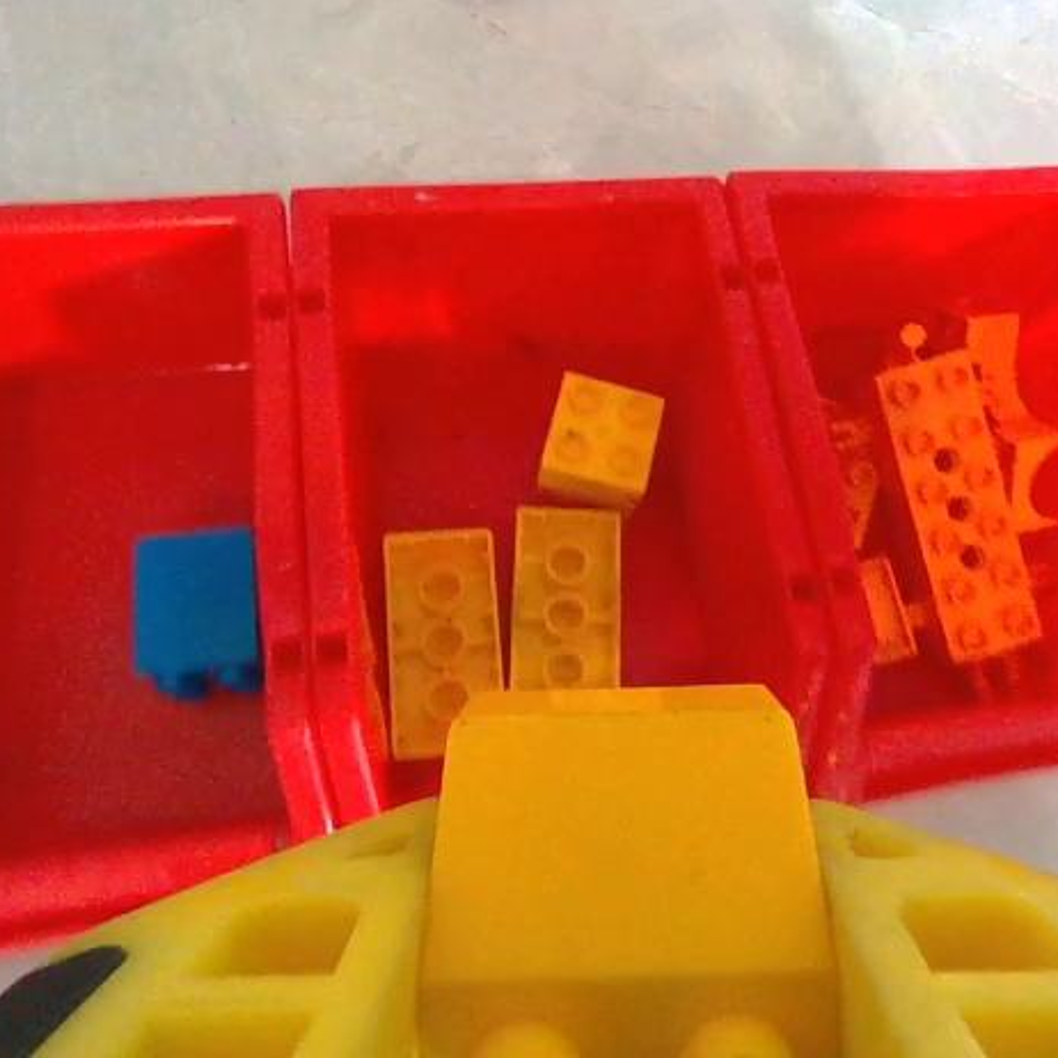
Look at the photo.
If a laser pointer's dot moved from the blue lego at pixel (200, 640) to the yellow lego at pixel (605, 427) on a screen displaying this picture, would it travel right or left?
right
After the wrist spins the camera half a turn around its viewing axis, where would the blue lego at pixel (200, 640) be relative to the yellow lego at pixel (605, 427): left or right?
right
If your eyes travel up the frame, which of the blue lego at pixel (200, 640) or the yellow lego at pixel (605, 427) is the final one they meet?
the yellow lego
